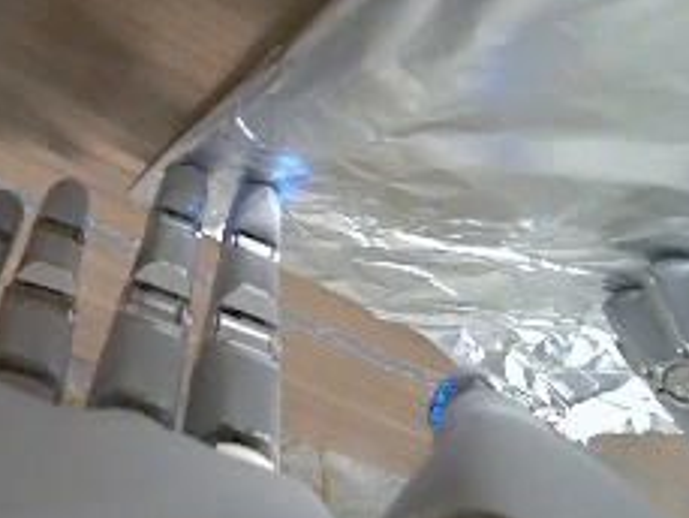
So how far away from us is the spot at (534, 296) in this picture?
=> 210 mm
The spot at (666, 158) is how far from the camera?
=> 150 mm
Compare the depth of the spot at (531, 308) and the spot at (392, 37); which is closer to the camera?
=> the spot at (392, 37)
